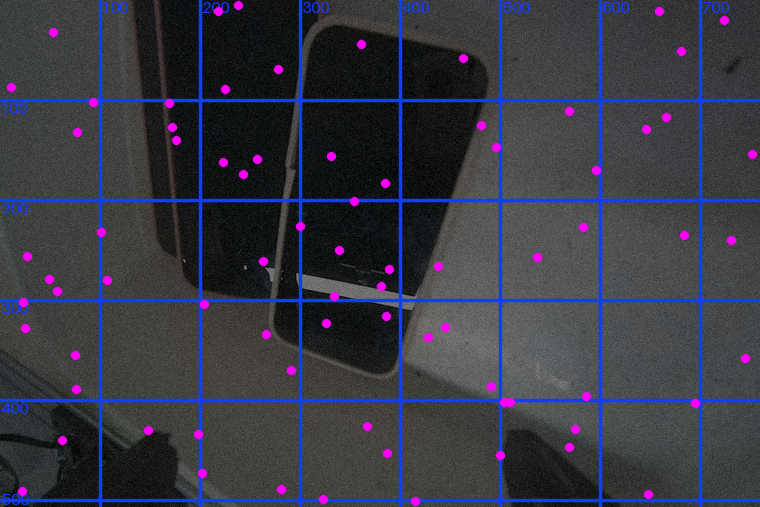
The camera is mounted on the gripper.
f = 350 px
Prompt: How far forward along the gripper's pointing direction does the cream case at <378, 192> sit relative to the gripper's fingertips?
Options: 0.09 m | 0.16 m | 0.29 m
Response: 0.09 m

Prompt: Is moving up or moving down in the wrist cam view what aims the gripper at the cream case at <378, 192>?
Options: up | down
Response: up

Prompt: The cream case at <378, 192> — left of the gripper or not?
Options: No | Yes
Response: No

